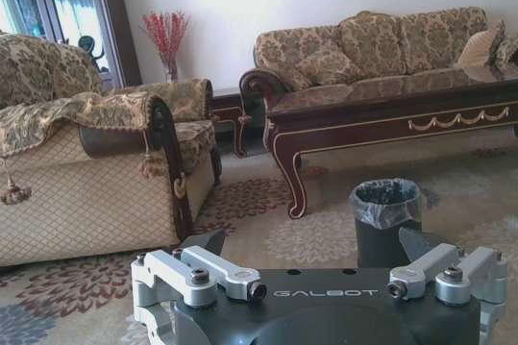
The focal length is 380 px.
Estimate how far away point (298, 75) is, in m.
2.96
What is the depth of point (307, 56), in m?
3.29
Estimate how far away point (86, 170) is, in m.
1.49
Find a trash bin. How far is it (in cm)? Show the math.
Position in the image: (386, 206)
Endpoints: (355, 225), (421, 221)
Apparent size = sqrt((421 - 355)^2 + (225 - 221)^2) = 66 px
Actual size: about 20.2 cm
Distance from the camera = focal length * actual size / apparent size = 380 * 20.2 / 66 = 116.3 cm
